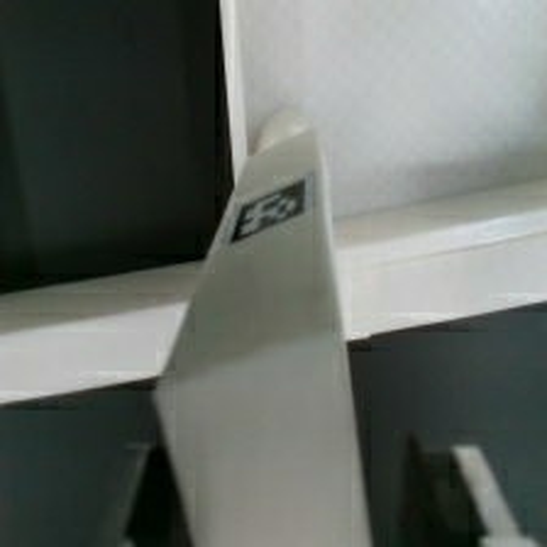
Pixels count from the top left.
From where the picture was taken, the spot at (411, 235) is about 18.5 centimetres away.
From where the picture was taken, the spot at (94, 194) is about 19.8 centimetres away.
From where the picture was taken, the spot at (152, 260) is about 20.7 centimetres away.
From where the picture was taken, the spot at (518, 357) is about 23.6 centimetres away.
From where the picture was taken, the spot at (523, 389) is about 24.1 centimetres away.
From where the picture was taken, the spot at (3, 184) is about 19.4 centimetres away.
